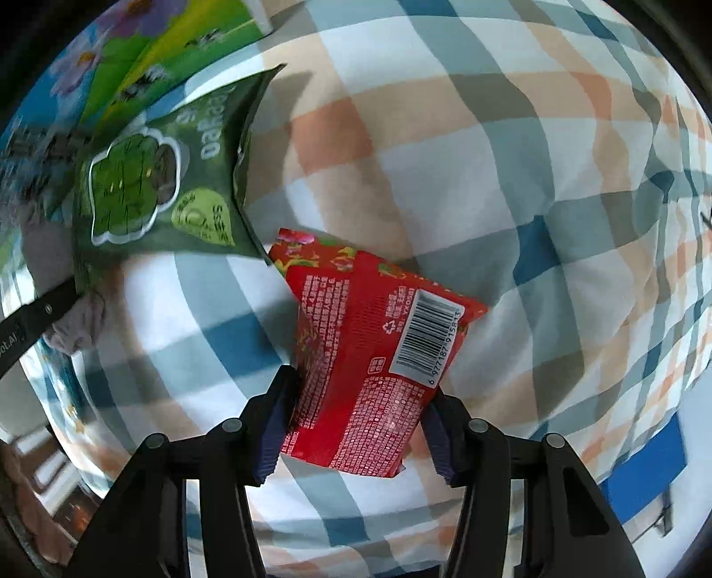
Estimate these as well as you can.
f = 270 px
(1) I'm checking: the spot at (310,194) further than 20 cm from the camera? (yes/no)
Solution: No
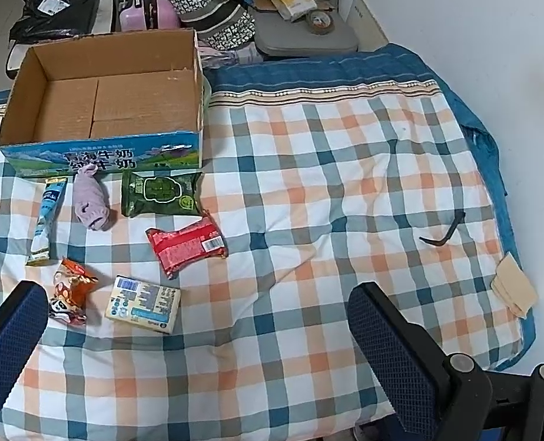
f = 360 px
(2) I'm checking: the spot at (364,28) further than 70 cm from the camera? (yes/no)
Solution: Yes
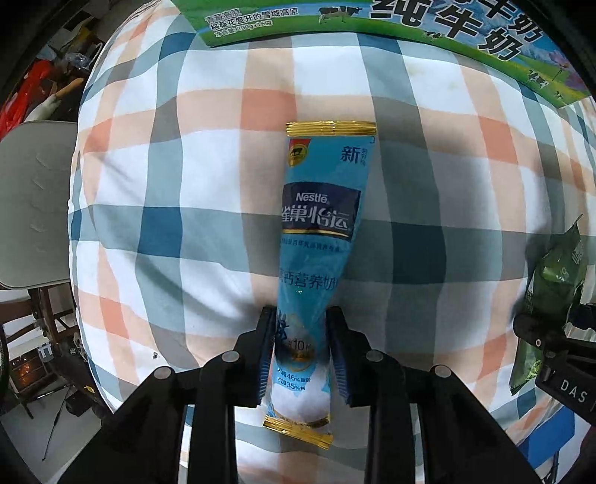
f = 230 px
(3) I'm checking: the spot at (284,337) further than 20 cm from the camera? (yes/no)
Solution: No
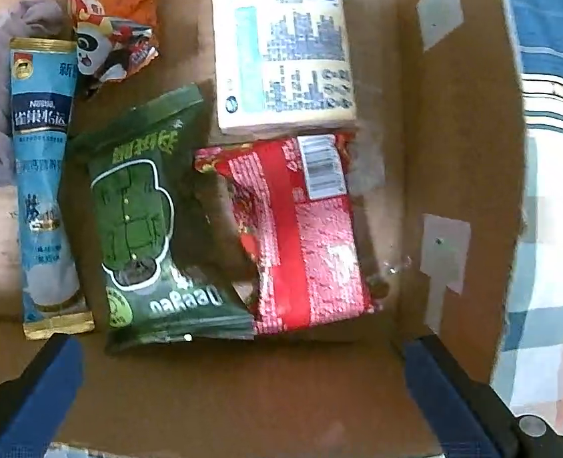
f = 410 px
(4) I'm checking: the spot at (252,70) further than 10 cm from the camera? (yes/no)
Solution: Yes
